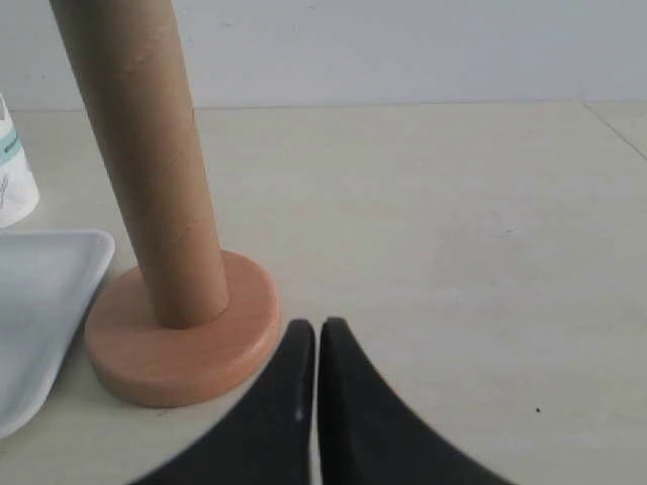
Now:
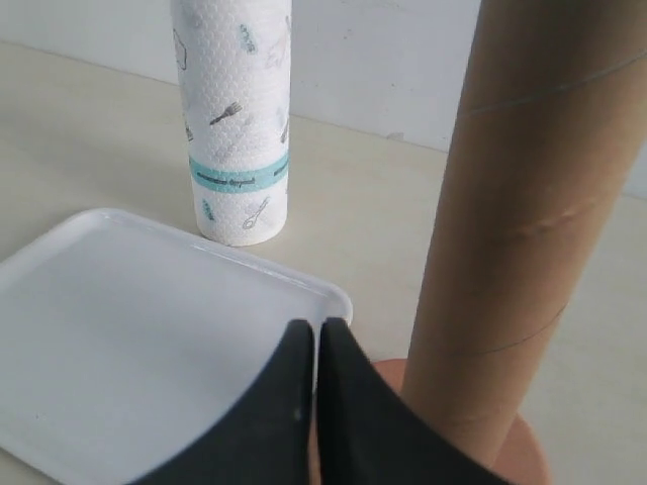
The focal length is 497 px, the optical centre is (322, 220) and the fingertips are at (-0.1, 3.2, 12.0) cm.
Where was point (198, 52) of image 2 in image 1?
out of view
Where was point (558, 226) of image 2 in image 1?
[137, 69]
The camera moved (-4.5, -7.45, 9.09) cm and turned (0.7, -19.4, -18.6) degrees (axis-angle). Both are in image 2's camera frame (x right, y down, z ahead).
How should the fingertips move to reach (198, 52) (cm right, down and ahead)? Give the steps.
Match in image 1: out of view, so can't triangulate
Depth by eye ≈ 32.1 cm
Right of the camera = (x - centre x) × depth / focal length = (198 - 322) × 32.1 / 497 = -8.0 cm
Down from the camera = (y - centre y) × depth / focal length = (52 - 220) × 32.1 / 497 = -10.9 cm
Offset = (right, down, depth) - fingertips = (-8.0, -10.9, 32.1) - (-0.1, 3.2, 12.0) = (-7.9, -14.1, 20.1) cm
Would closing now pinch that exact spot? no
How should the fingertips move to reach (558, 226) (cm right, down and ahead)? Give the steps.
Match in image 1: (137, 69)
Lens distortion: small
Corrected for the turn = (137, 69) rotated by (-0.7, 19.4, 18.6) degrees = (364, 60)
Shift in x = 364 - 558 = -194 px
Pixels from centre = 364 - 322 = 42 px
Depth = (focal length × move right - pixels from centre × move ahead) / shift = (497 × (-4.5) - 42 × 9.09) / (-194) = (-2236.5 - 381.78) / (-194) = -2618.28 / (-194) = 13.5 cm
Right of the camera = (x - centre x) × depth / focal length = (558 - 322) × 13.5 / 497 = 6.4 cm
Down from the camera = (y - centre y) × depth / focal length = (226 - 220) × 13.5 / 497 = 0.2 cm
Offset = (right, down, depth) - fingertips = (6.4, 0.2, 13.5) - (-0.1, 3.2, 12.0) = (6.5, -3.0, 1.5) cm
Would closing now pinch that exact spot? no
